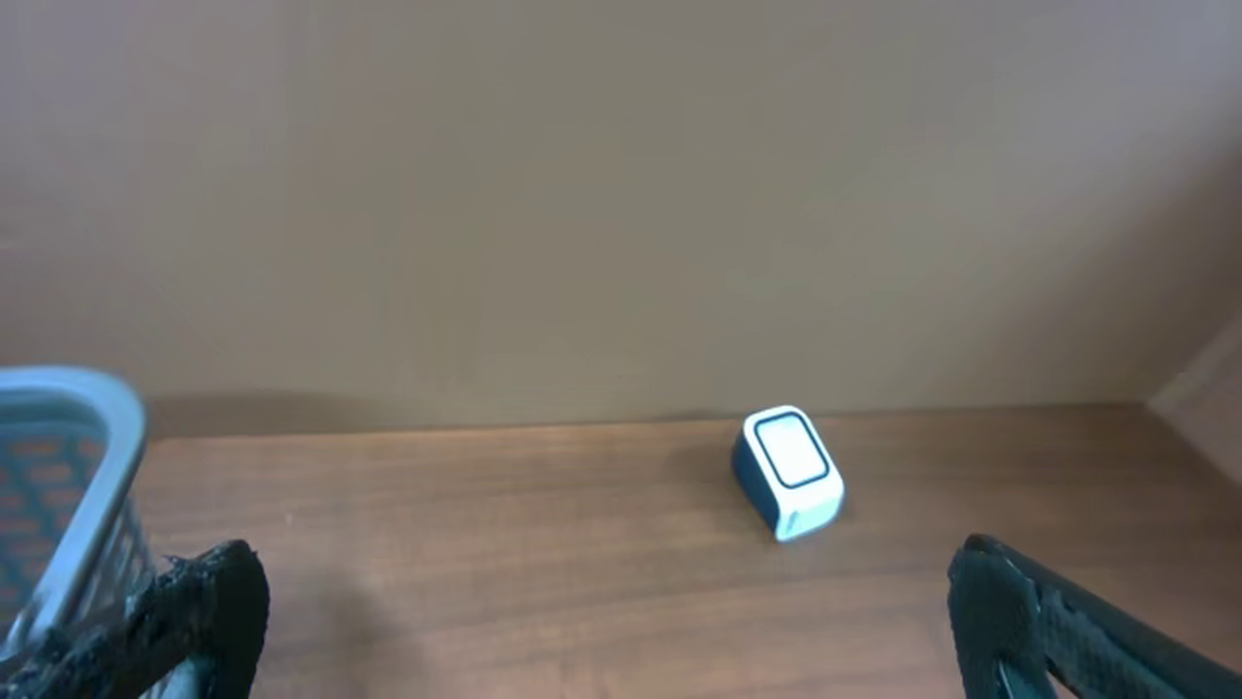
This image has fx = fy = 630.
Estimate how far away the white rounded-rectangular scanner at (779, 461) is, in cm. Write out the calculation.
Physical size ~ 14.0 cm
Edge pixels: (753, 414), (817, 527)
Apparent size = sqrt((817 - 753)**2 + (527 - 414)**2) = 130 px
Depth = focal length * physical size / apparent size = 630 * 14.0 / 130 = 67.8 cm
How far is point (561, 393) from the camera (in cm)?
74.1
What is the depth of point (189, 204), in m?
0.519
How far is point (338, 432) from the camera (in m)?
0.719
